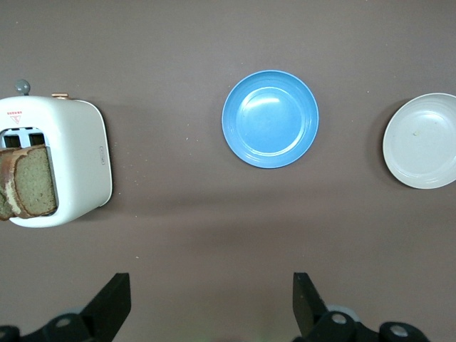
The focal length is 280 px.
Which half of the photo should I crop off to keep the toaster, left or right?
right
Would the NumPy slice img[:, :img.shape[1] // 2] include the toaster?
yes
